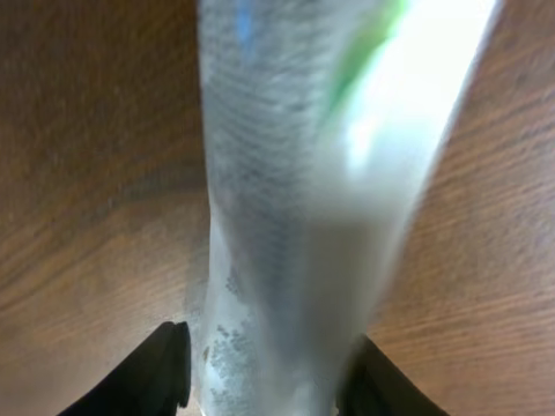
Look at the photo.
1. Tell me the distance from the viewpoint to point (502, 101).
3.3 in
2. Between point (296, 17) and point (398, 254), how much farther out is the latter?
0.9 in
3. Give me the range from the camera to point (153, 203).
5.0 in
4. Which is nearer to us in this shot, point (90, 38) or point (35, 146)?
Point (90, 38)
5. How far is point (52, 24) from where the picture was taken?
4.2 in
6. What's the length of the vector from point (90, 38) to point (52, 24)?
0.6 in
